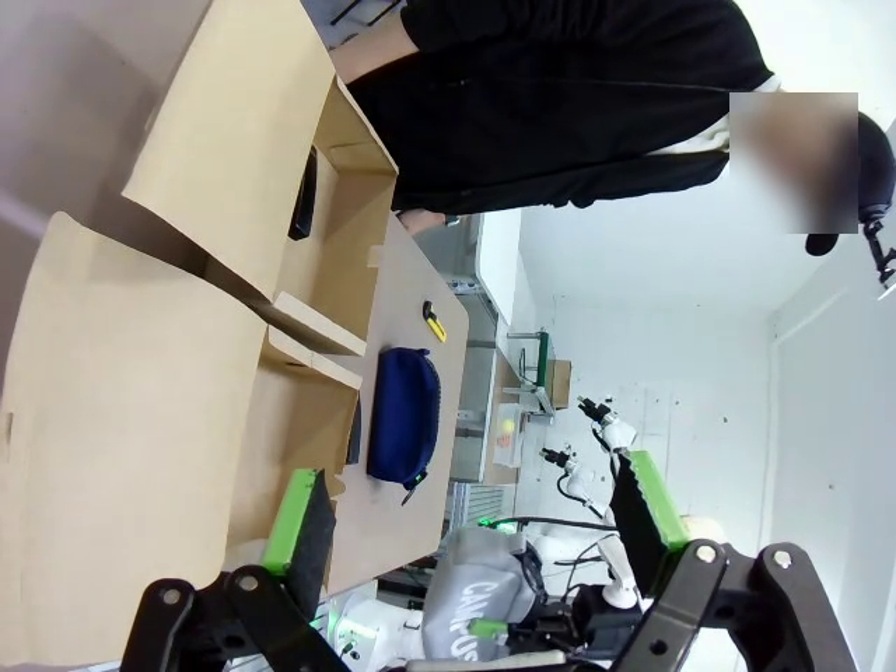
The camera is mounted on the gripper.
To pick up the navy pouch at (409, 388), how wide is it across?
I'd say 10.8 cm.
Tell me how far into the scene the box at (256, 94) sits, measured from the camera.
The box at (256, 94) sits about 31.7 cm away.
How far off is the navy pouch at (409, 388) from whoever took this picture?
Looks like 82.5 cm.
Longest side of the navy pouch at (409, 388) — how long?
21.3 cm.
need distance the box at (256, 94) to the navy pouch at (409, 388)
I'd say 57.2 cm.
